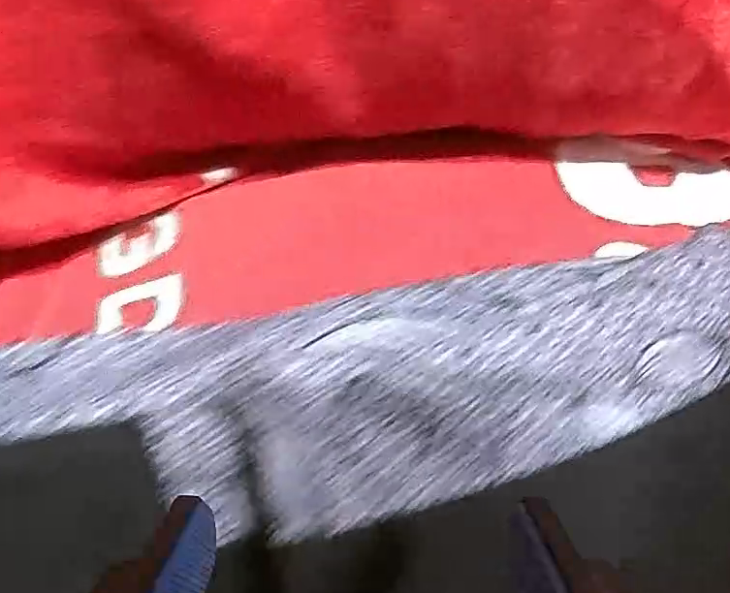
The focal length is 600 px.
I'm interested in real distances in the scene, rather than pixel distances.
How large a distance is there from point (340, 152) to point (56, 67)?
0.411ft

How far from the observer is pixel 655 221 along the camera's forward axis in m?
0.264

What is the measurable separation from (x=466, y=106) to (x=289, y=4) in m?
0.089

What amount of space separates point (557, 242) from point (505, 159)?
0.153 feet

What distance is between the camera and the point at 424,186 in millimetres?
250

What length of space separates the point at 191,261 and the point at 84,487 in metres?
0.098

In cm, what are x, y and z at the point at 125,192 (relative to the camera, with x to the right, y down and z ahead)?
(-9.7, -4.4, 22.7)

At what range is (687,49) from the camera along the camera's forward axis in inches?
8.16

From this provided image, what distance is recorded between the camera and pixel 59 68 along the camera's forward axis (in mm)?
164

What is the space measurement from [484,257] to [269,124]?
101mm

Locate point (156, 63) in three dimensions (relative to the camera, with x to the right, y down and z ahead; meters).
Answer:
(-0.066, -0.076, 0.174)

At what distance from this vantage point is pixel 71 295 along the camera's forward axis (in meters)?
0.224

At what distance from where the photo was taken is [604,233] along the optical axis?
0.255 m

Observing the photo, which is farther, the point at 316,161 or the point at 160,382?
the point at 316,161

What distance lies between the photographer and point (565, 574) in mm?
87

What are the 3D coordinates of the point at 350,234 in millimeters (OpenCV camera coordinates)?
(-6, -25, 235)

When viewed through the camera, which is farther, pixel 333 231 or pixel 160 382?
pixel 333 231

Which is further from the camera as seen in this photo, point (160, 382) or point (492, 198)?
point (492, 198)

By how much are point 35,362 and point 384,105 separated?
0.158 m

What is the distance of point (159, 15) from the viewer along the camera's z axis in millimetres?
156

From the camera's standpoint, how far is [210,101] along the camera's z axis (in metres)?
0.199
